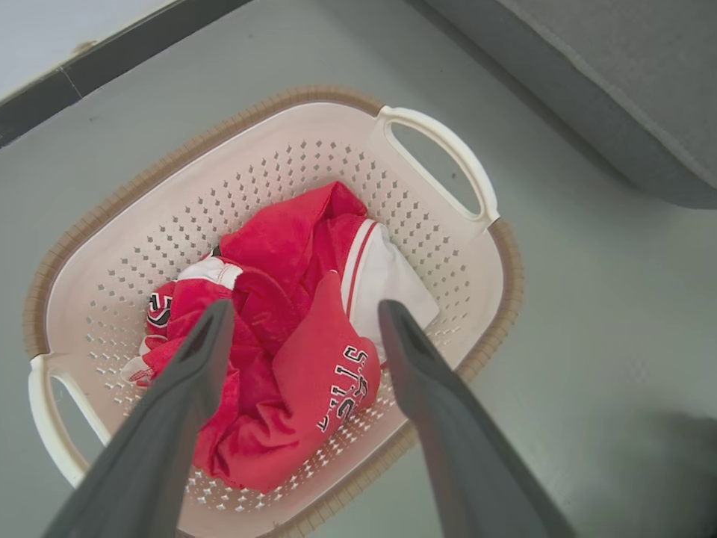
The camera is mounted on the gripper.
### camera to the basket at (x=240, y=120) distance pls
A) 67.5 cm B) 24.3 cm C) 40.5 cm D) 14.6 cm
B

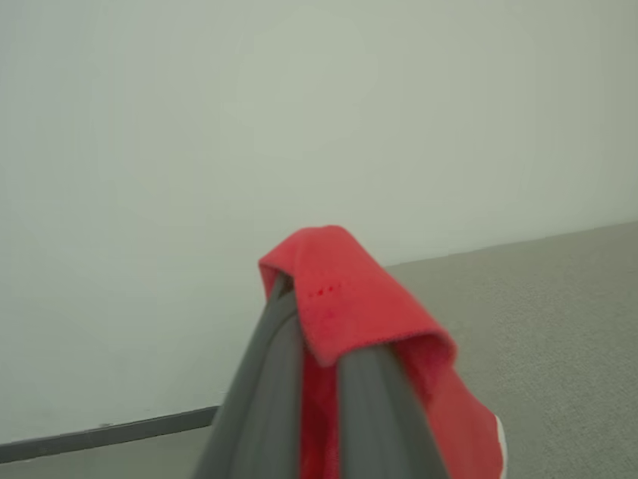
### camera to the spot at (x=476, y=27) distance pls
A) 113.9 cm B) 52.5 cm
B

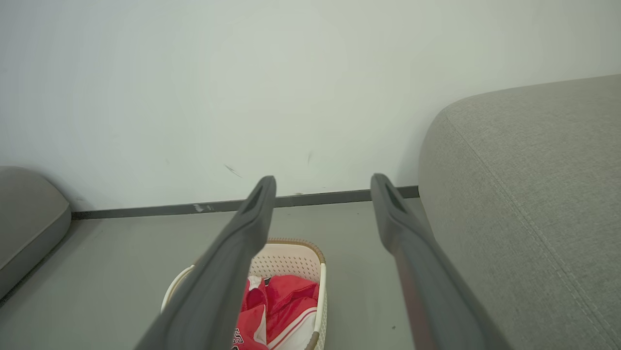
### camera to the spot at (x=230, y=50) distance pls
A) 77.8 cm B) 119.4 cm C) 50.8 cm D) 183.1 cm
C

